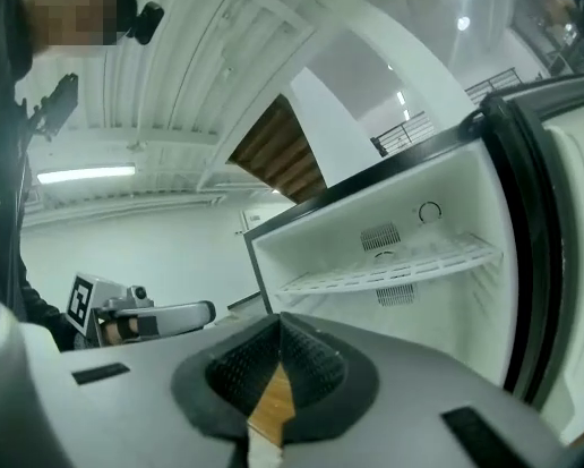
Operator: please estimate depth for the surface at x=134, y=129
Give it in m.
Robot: 1.30
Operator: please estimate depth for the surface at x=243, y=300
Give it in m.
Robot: 3.40
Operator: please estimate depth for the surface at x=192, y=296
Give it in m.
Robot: 2.74
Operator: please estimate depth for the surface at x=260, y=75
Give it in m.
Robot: 1.31
